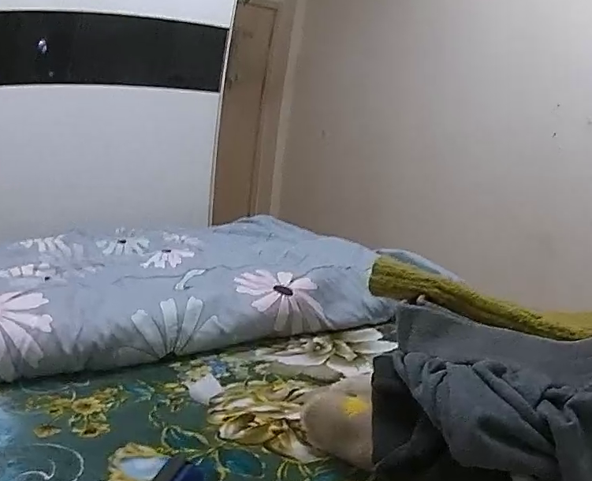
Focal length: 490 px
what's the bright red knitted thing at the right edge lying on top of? it's olive green, not red; on dark grey fabric
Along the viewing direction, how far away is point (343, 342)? ~72.8 cm
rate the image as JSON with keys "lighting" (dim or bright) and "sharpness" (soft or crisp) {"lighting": "dim", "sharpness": "soft"}
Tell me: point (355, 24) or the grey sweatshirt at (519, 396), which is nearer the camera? the grey sweatshirt at (519, 396)
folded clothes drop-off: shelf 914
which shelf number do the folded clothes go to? shelf 914
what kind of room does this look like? It looks like a bedroom, with bedding and clothes lying about.
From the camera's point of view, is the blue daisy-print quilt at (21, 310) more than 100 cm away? no
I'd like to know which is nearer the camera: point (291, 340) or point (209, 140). point (291, 340)
